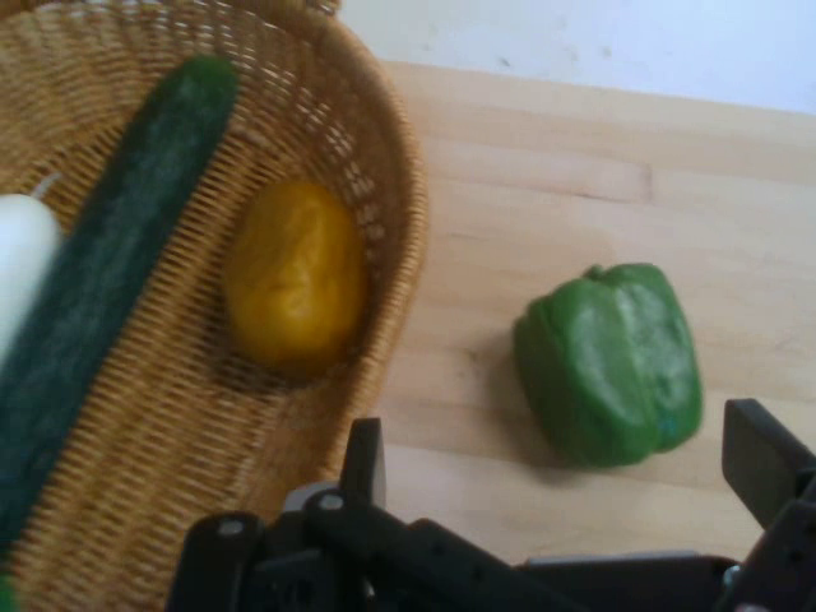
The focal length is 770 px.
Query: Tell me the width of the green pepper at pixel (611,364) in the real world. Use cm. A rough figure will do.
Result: 8 cm.
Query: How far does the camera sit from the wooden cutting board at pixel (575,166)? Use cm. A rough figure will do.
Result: 42 cm.
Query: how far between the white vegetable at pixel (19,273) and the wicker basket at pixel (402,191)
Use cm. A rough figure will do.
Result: 17 cm.
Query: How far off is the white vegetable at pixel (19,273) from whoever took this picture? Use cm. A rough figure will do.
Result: 33 cm.
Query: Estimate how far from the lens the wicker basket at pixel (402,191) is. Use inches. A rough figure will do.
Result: 13 in.
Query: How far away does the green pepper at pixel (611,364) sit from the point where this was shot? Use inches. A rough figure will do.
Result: 13 in.
